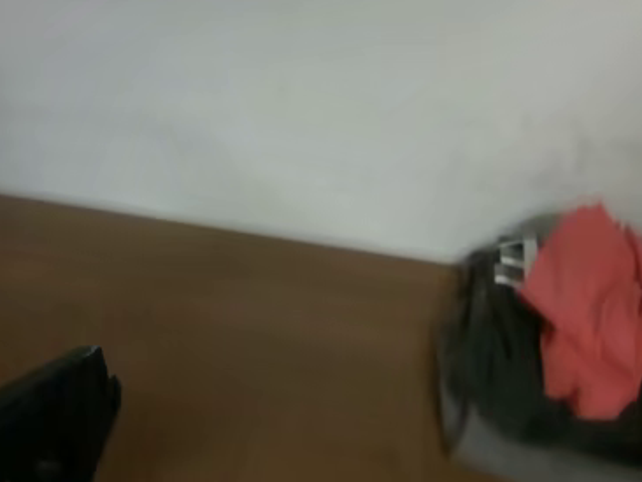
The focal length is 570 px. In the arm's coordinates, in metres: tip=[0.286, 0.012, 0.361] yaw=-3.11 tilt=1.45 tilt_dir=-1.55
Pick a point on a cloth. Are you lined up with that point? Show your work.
Cloth: at (628, 300)
Where the gripper would land if it went straight down: below the picture
Offset right in the picture: about 0.231 m
Offset up in the picture: about 0.290 m
Picture right, in the arm's axes = (cos(yaw), sin(yaw)) = (cos(-3.11), sin(-3.11)) = (-1.000, -0.032)
Picture up, in the arm's axes = (-sin(yaw), cos(yaw)) = (0.032, -1.000)
Move = offset right * picture right + offset up * picture up = 0.231 * (-1.000, -0.032) + 0.290 * (0.032, -1.000) = (-0.222, -0.297) m
New position = tip + move = (0.286, 0.012) + (-0.222, -0.297) = (0.064, -0.285) m
Distance to move = sqrt((-0.222)^2 + (-0.297)^2) = 0.371 m
Lined up (within 0.02 m)? 0.371 >= 0.02, so no
